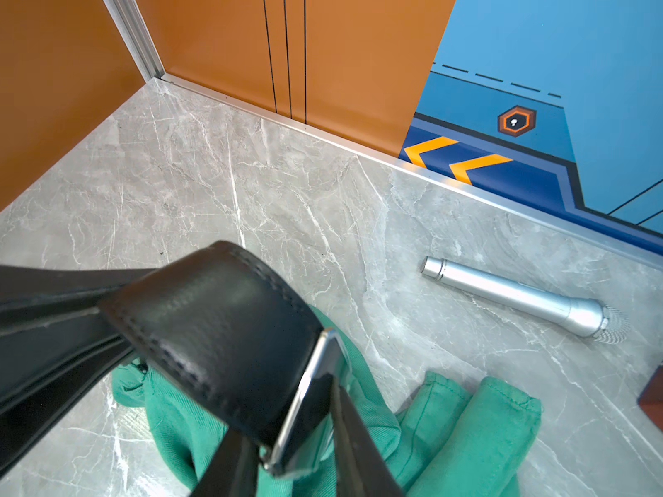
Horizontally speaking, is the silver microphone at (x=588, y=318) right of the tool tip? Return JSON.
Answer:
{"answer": true}
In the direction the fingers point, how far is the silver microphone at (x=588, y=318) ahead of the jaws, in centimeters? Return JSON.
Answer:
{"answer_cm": 20.4}
